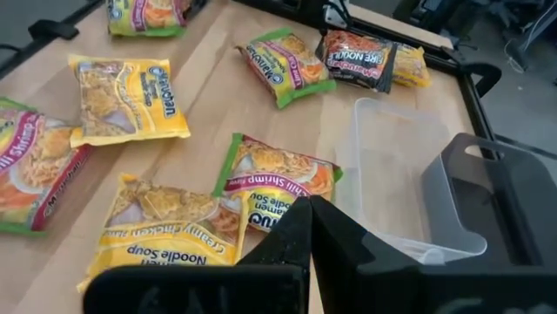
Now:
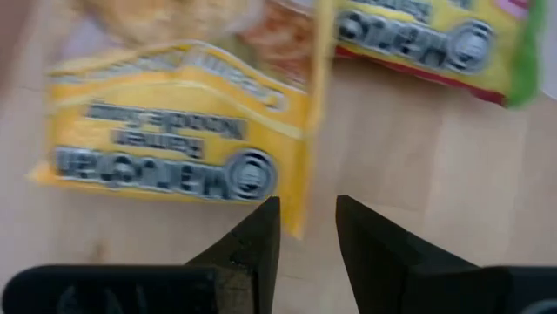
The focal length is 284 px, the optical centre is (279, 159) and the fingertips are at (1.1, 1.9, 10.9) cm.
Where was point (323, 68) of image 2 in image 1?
[243, 235]
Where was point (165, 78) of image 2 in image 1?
[170, 236]
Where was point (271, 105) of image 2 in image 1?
[218, 250]
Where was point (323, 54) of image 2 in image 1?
[243, 230]
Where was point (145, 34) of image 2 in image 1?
[163, 215]
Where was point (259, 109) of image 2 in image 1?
[213, 252]
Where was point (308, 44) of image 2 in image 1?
[237, 224]
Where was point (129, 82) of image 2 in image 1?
[151, 237]
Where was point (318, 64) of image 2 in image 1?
[241, 234]
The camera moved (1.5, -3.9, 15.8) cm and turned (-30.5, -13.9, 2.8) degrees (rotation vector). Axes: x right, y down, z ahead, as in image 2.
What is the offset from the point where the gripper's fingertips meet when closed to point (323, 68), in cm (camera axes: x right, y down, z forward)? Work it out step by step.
Match in image 1: (243, 235)
Lens distortion: small, but there's too little parallax to triangulate reliably
Depth by eye ~ 11.8 cm
Right of the camera = (x - centre x) * depth / focal length = (323 - 279) * 11.8 / 284 = 1.8 cm
Down from the camera = (y - centre y) * depth / focal length = (68 - 159) * 11.8 / 284 = -3.8 cm
From the fingertips = (right, down, depth) - fingertips = (1.8, -3.8, 11.8) - (1.1, 1.9, 10.9) = (0.7, -5.7, 0.9) cm
Between the fingers? no
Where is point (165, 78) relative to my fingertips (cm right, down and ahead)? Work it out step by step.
Match in image 1: (170, 236)
Lens distortion: small
With the camera's turn undone = (170, 236) rotated by (30.5, 13.9, -2.8) degrees = (245, 84)
Disparity in x = 245 - 165 = 80 px
Pixels from centre = 245 - 279 = -34 px
Depth = (focal length * move right - pixels from centre * move ahead) / disparity = (284 * 1.5 - (-34) * 15.8) / 80 = (426 - (-537.2)) / 80 = 963.2 / 80 = 12.0 cm
Right of the camera = (x - centre x) * depth / focal length = (165 - 279) * 12.0 / 284 = -4.8 cm
Down from the camera = (y - centre y) * depth / focal length = (78 - 159) * 12.0 / 284 = -3.4 cm
From the fingertips = (right, down, depth) - fingertips = (-4.8, -3.4, 12.0) - (1.1, 1.9, 10.9) = (-5.9, -5.3, 1.1) cm
Between the fingers? no
